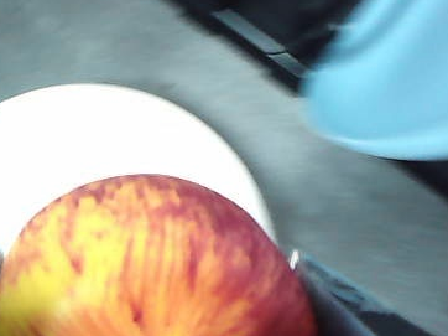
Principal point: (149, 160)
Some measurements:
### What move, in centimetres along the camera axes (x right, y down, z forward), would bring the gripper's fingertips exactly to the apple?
(-0.1, -0.2, -3.8)

